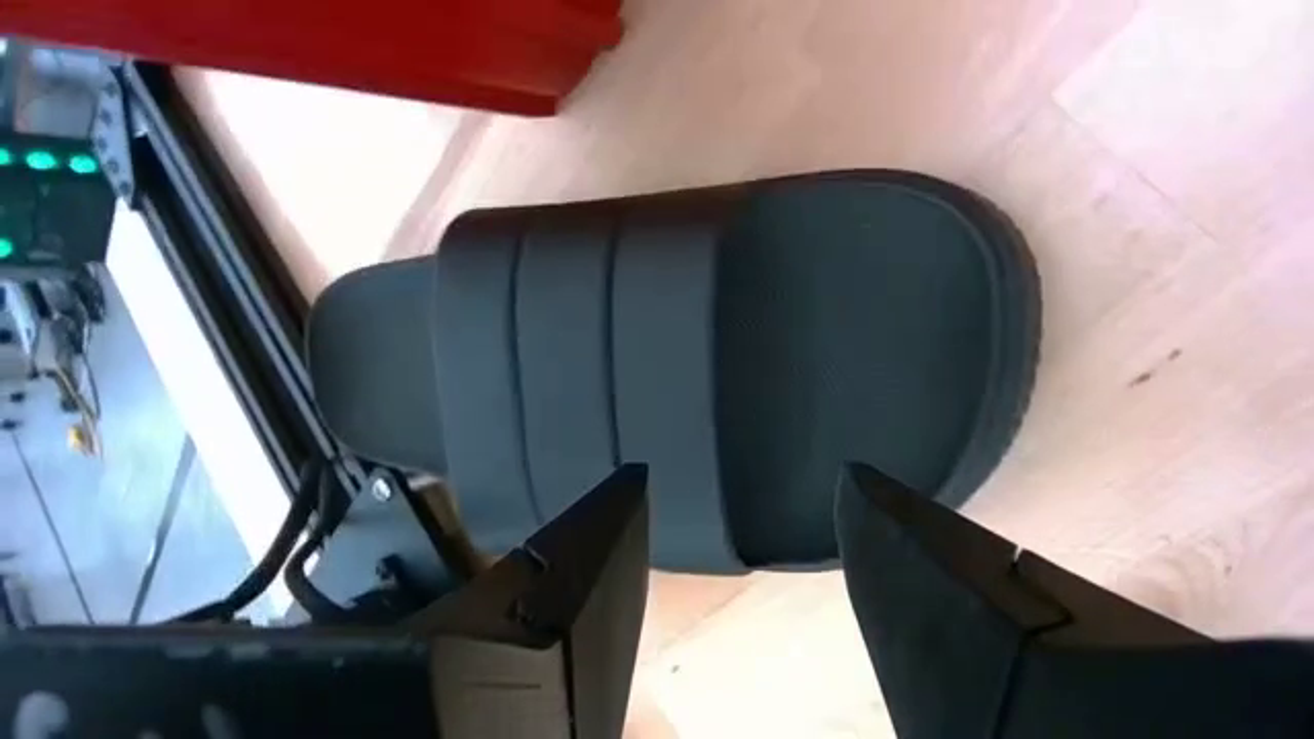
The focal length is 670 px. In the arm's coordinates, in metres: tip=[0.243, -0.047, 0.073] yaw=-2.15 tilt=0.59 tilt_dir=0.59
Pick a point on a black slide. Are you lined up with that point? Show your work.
Black slide: at (746, 335)
Going straight down, the gripper lands at: (724, 491)
Offset right in the image ≈ -0.015 m (as if seen from straight overhead; perspective puts the point's pixel right of the landing spot)
Offset up in the image ≈ 0.023 m
Image right, in the arm's axes = (cos(yaw), sin(yaw)) = (cos(-2.15), sin(-2.15)) = (-0.547, -0.837)
Image up, in the arm's axes = (-sin(yaw), cos(yaw)) = (0.837, -0.547)
Move = offset right × image right + offset up × image up = -0.015 × (-0.547, -0.837) + 0.023 × (0.837, -0.547) = (0.027, 0.000) m
Target = tip + move = (0.243, -0.047) + (0.027, 0.000) = (0.270, -0.047) m
Distance to move = √(0.027² + 0.000²) = 0.027 m
Lined up (within 0.02 m)? 0.027 ≥ 0.02, so no
